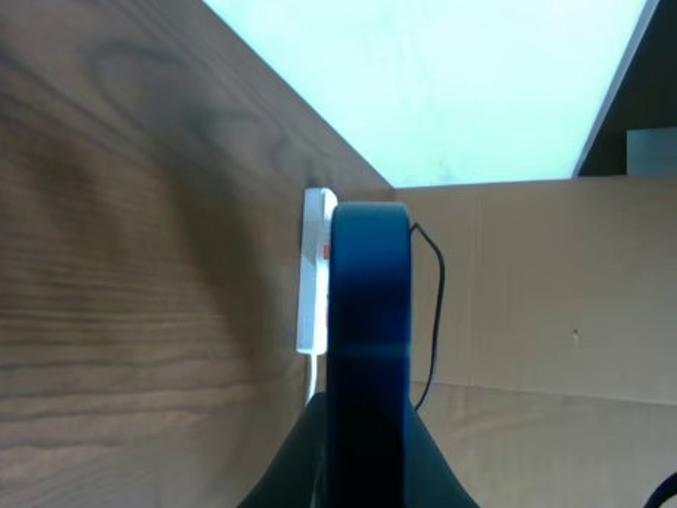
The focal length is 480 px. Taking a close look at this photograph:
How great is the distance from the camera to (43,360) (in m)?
0.271

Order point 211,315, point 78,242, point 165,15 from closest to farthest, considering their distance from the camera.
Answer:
point 78,242 → point 165,15 → point 211,315

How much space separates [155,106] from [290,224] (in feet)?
0.788

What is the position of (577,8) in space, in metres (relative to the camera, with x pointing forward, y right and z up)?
(0.394, 0.202, 0.208)

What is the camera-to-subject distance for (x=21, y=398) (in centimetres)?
25.8

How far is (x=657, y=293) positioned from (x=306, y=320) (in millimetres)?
634

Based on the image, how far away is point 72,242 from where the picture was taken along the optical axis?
287mm

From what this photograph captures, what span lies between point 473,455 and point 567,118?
24.67 inches

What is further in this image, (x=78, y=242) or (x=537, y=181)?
(x=537, y=181)

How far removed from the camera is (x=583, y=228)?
86.9 cm

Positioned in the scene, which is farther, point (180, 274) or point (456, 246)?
point (456, 246)

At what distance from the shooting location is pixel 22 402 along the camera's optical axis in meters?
0.259

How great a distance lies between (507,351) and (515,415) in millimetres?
119

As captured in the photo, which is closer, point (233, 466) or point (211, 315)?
point (211, 315)

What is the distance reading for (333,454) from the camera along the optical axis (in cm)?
6.7

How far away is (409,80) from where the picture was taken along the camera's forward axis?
540 millimetres

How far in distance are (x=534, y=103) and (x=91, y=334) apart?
543mm

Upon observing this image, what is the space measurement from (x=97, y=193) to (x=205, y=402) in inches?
7.91

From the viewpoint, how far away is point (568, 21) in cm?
41.3

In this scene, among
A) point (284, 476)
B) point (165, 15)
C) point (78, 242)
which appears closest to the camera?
point (284, 476)

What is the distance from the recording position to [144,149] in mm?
343

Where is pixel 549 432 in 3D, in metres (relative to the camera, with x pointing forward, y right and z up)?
(0.852, 0.382, -0.322)

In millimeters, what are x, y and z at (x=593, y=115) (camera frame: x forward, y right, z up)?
(614, 335, 182)
